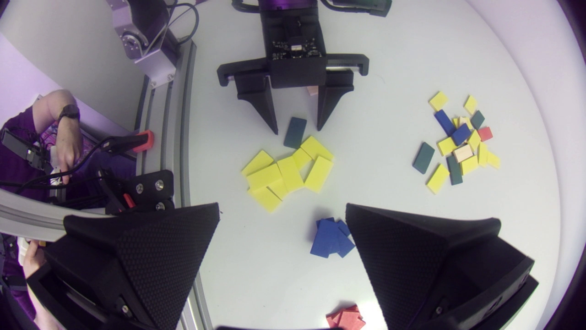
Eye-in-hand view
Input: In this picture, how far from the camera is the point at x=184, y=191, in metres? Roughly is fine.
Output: Approximately 0.26 metres
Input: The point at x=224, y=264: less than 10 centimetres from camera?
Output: Nope
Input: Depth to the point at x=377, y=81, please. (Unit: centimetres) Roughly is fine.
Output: Approximately 29 centimetres
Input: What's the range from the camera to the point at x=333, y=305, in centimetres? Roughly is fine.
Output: Approximately 21 centimetres
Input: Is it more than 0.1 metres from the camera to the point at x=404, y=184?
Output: Yep
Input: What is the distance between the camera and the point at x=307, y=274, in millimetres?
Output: Approximately 225 millimetres
